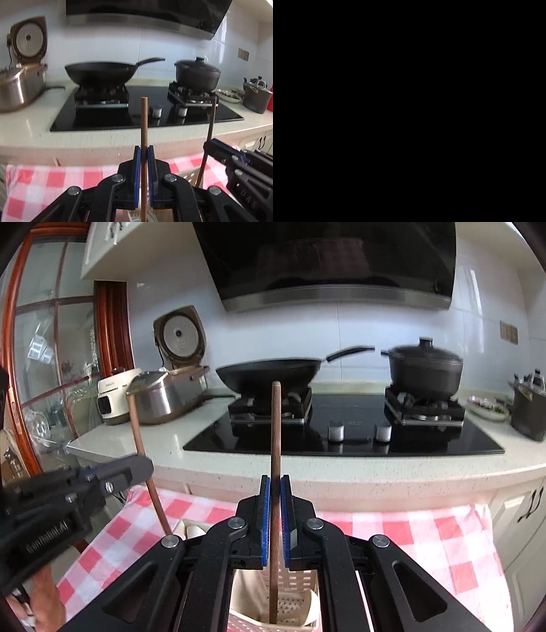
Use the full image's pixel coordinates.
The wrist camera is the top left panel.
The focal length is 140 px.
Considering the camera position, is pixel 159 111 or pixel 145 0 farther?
pixel 145 0

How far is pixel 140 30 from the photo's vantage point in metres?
0.781

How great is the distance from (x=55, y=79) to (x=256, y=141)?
1291 mm

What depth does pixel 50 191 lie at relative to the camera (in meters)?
0.286

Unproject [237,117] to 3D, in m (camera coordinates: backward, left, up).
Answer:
(-0.551, -0.477, -0.025)

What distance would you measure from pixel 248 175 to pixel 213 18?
927 mm

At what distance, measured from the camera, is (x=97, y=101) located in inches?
21.44

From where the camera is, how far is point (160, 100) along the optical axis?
0.656 meters

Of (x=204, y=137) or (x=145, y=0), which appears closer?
(x=204, y=137)

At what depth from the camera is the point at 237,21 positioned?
836 millimetres

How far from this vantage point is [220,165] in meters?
0.413

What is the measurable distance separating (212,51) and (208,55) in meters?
0.060

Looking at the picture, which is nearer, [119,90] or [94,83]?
[94,83]

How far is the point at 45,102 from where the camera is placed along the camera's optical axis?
0.562 metres

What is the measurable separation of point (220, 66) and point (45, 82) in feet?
4.127

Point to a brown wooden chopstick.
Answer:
(144, 130)

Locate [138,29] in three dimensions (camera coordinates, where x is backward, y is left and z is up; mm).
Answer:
(-773, -8, 504)

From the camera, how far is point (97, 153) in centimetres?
35.0
